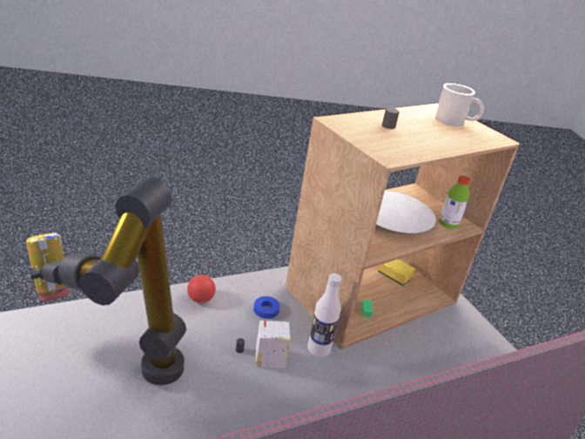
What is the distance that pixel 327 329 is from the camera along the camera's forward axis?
1286mm

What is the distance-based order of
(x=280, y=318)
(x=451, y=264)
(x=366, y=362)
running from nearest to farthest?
(x=366, y=362) → (x=280, y=318) → (x=451, y=264)

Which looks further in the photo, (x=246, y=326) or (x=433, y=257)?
(x=433, y=257)

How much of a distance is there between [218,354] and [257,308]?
0.18 meters

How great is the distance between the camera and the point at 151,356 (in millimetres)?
1161

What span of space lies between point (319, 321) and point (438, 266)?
0.52m

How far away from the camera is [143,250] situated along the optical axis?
103.2 centimetres

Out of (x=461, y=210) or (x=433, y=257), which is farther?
(x=433, y=257)

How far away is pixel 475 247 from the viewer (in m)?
1.48

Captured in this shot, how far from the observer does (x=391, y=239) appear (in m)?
1.34

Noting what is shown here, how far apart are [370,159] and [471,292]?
5.842 ft

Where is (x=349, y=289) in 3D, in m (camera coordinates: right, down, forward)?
(0.138, 0.169, 1.281)

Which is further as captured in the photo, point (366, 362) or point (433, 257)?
point (433, 257)

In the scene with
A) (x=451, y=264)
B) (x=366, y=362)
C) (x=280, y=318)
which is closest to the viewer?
(x=366, y=362)

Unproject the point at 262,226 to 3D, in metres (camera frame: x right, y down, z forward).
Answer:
(-0.165, 0.036, 2.920)

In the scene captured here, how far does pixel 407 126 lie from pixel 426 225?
270 mm

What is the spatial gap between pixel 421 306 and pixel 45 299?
99.3 centimetres

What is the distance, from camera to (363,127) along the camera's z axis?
126.1 cm

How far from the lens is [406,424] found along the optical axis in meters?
0.93

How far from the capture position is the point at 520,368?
3.260ft

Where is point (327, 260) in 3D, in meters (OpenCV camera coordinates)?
(0.089, 0.102, 1.336)

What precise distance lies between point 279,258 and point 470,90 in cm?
152.8

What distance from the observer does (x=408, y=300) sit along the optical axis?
1558 mm
